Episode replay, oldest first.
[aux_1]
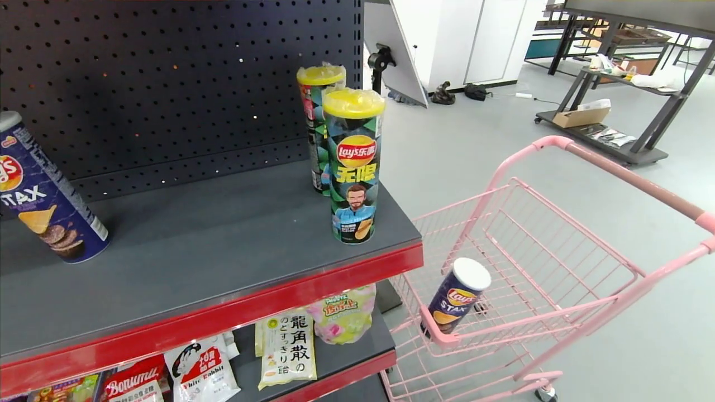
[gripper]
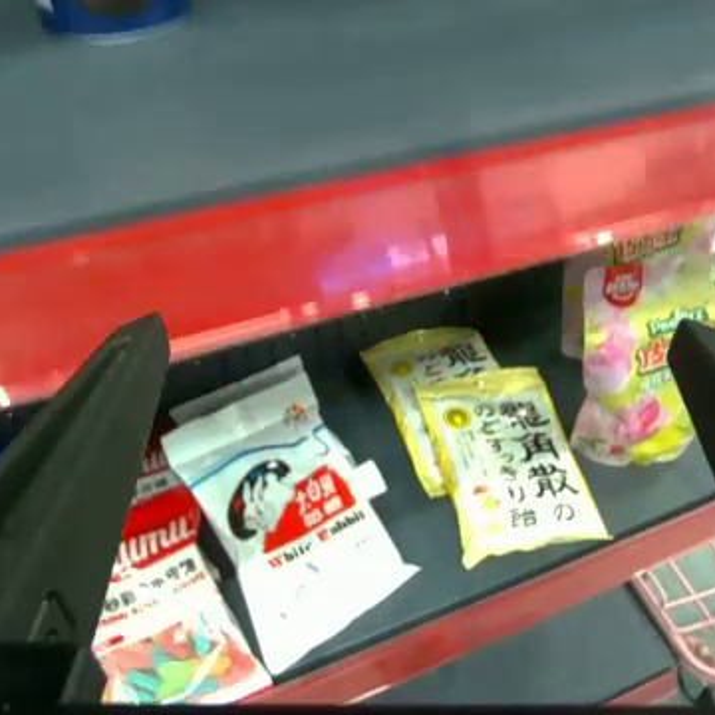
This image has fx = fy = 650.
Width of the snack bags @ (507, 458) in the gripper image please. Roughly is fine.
The width of the snack bags @ (507, 458) in the gripper image is 12cm.
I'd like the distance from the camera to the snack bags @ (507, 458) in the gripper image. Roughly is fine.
From the lens, the snack bags @ (507, 458) in the gripper image is about 59cm away.
